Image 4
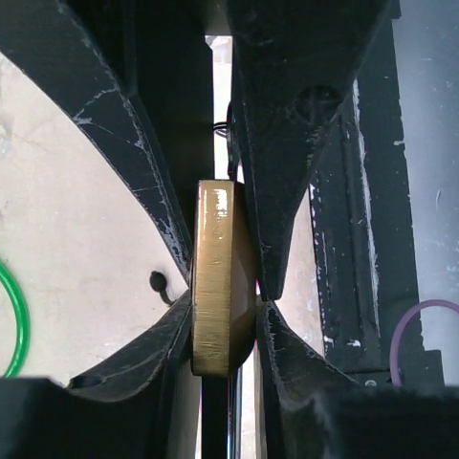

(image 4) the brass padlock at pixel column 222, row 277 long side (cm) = 4.5
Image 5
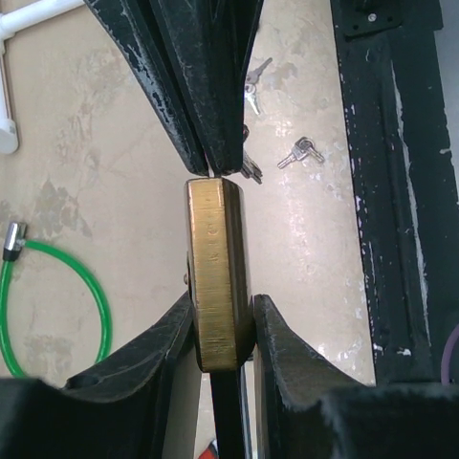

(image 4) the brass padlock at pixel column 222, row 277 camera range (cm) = 9.5
